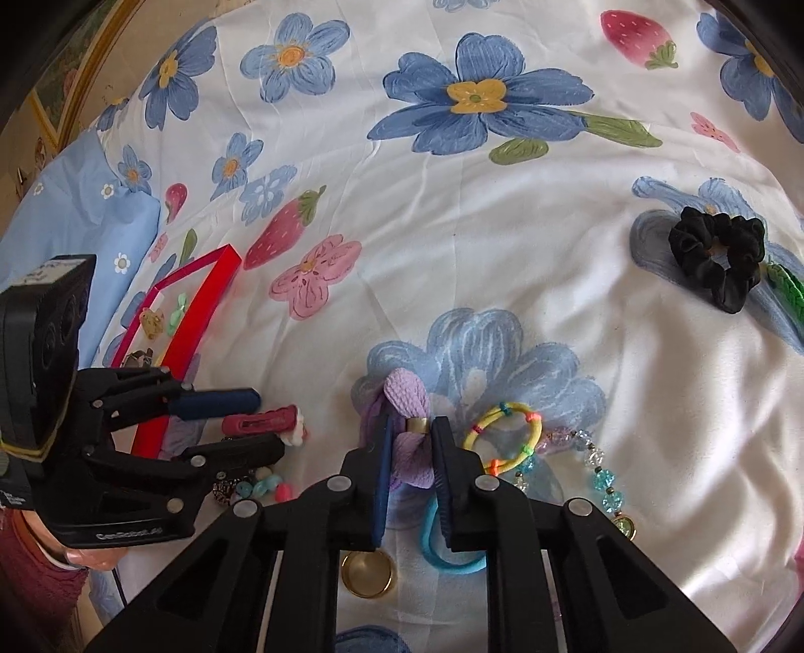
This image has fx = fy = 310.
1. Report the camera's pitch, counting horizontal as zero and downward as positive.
49°
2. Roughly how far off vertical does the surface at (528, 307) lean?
90°
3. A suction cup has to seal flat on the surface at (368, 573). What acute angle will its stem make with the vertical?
6°
